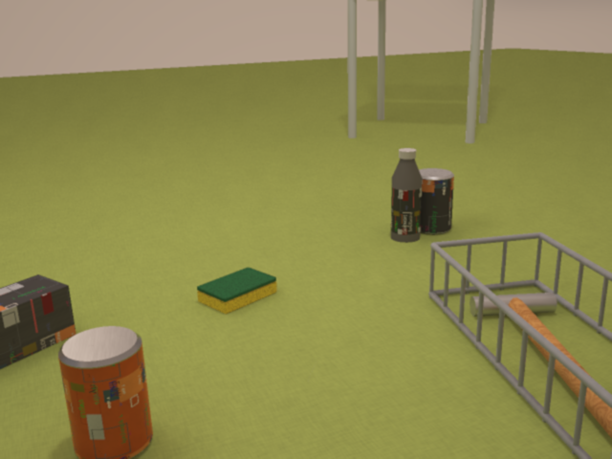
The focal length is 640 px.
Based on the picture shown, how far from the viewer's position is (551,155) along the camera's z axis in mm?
1785

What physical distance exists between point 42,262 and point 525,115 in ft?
6.390

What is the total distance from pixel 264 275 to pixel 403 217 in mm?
307

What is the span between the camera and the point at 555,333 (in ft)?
2.665

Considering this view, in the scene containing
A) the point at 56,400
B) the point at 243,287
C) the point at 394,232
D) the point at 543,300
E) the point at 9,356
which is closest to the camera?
the point at 56,400

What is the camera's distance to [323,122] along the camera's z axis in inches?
94.87

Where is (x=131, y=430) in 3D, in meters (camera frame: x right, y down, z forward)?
(-0.161, 0.185, 0.589)

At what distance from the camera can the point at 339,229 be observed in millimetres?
1219

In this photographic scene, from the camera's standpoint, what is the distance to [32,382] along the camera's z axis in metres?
0.734

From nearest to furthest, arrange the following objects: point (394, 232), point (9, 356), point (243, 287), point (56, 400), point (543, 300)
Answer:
1. point (56, 400)
2. point (9, 356)
3. point (543, 300)
4. point (243, 287)
5. point (394, 232)

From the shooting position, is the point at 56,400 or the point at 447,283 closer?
the point at 56,400

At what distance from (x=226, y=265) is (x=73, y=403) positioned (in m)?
0.503

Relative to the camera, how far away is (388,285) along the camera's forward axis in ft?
3.172

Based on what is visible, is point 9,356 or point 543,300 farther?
point 543,300

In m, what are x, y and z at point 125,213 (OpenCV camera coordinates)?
(-0.382, -0.033, 1.355)

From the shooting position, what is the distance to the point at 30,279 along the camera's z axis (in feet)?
2.749

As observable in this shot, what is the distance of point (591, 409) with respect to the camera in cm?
63.4

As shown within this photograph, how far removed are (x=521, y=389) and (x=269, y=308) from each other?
36.3 cm

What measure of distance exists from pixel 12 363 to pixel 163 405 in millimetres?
224

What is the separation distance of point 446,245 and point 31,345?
0.559 metres

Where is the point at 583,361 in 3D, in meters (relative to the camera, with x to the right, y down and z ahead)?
(0.323, 0.154, 0.745)

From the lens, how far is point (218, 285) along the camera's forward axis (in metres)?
0.921

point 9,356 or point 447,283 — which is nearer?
point 9,356
